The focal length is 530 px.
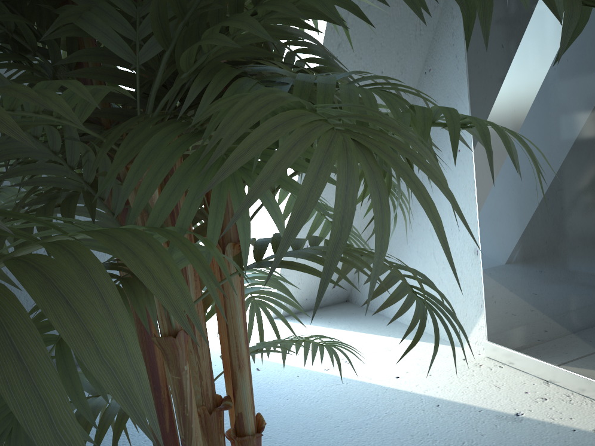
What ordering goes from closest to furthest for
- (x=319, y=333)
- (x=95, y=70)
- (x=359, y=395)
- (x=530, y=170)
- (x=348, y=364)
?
1. (x=95, y=70)
2. (x=530, y=170)
3. (x=359, y=395)
4. (x=348, y=364)
5. (x=319, y=333)

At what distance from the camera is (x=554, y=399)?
154 centimetres

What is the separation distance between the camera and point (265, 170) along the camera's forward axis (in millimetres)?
208

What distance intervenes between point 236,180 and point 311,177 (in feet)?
0.58

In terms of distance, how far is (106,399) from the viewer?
399 millimetres

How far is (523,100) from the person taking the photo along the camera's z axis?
5.19 feet

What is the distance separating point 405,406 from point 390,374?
0.80 ft

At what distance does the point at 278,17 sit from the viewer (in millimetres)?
425

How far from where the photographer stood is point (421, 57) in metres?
1.95

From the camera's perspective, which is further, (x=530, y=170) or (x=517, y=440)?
(x=530, y=170)

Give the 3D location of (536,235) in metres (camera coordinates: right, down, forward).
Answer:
(0.73, 0.04, 1.61)

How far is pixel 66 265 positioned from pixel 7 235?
0.04 meters

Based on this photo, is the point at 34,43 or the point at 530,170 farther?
the point at 530,170

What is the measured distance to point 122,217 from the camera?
55 centimetres

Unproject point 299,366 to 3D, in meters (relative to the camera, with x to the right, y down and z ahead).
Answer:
(0.01, 0.54, 2.00)

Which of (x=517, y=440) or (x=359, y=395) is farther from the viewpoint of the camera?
(x=359, y=395)

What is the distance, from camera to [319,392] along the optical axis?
5.77 ft

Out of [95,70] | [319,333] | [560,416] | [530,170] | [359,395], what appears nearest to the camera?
[95,70]

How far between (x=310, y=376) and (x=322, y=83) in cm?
163

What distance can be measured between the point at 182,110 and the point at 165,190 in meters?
0.08

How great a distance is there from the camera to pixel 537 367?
168cm

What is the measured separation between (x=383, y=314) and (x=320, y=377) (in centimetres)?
72

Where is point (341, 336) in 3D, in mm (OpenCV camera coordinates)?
(187, 488, 2275)
